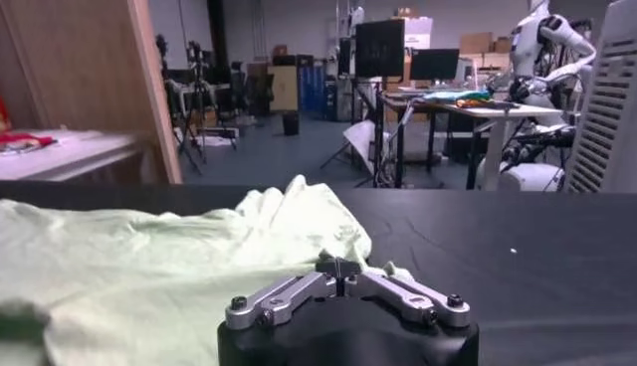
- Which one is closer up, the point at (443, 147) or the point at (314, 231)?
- the point at (314, 231)
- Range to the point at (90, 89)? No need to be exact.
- 1.3 m
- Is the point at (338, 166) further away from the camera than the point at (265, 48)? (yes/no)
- no
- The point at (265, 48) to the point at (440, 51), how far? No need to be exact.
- 4.8 m
